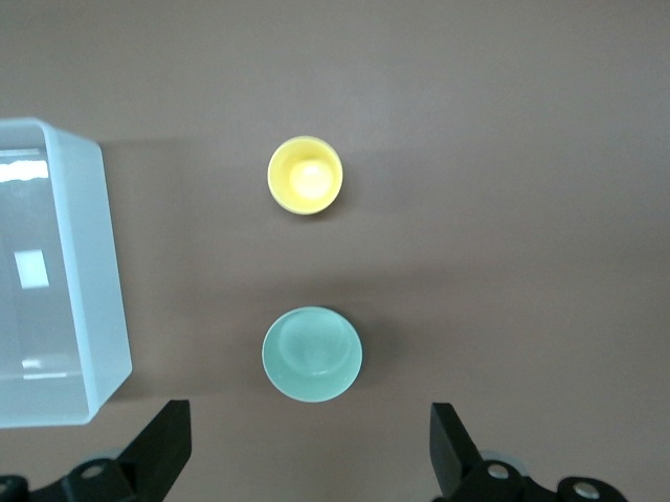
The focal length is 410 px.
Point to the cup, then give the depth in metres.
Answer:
[305, 175], 0.489 metres

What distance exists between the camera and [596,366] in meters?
0.527

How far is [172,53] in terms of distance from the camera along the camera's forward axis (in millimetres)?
472

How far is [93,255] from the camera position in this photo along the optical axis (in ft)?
1.498

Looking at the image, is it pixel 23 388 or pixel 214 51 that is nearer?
pixel 214 51

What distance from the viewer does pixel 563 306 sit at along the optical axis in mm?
515

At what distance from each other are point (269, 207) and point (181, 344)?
0.710ft

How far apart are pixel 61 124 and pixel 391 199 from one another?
16.16 inches

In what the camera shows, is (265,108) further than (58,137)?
Yes

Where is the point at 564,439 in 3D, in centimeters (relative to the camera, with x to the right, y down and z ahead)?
(30.7, 25.0, 54.5)

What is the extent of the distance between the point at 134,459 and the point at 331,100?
44.0 centimetres

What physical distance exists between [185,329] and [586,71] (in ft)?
1.913

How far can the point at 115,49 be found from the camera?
472mm

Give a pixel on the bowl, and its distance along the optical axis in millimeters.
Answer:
(312, 354), 533 millimeters

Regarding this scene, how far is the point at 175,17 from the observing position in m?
0.466

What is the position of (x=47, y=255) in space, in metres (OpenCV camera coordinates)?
(-0.372, 0.000, 0.514)

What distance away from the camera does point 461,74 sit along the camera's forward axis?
471mm

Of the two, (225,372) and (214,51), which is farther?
(225,372)

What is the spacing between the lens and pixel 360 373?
0.535 metres
